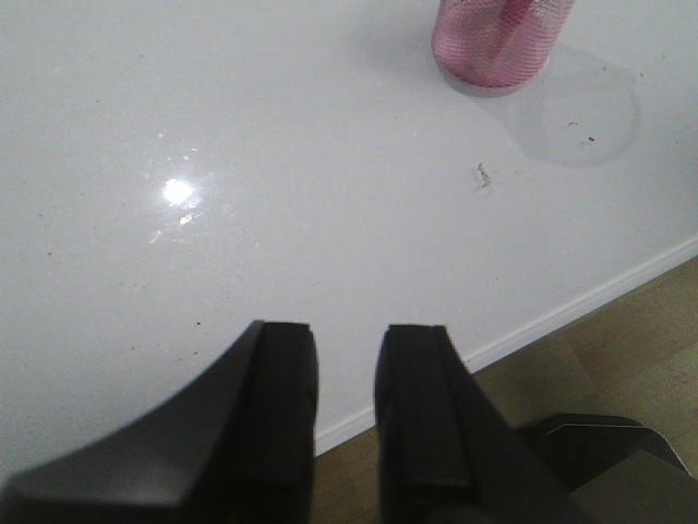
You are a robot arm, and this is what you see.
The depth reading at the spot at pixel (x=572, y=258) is 31.9 centimetres.
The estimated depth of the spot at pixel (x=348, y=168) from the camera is 34.4 centimetres.
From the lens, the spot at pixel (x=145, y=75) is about 37.1 centimetres away.
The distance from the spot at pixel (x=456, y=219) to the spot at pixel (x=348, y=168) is 7.6 centimetres.
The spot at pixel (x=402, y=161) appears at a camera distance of 34.5 centimetres.
